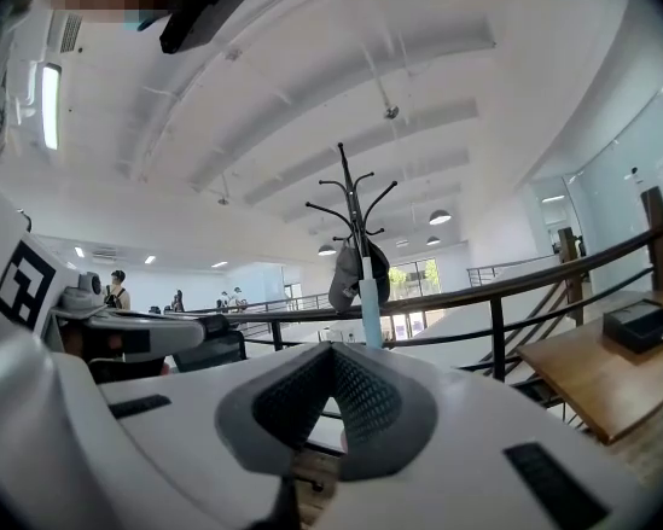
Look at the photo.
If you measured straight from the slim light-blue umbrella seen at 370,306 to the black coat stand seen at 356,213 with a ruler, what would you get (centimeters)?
39.3

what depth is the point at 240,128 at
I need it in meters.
2.388

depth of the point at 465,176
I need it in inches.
155.1

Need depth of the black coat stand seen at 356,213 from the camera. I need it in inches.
30.1

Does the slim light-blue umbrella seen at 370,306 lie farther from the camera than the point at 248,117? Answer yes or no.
no

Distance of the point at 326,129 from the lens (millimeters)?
2812

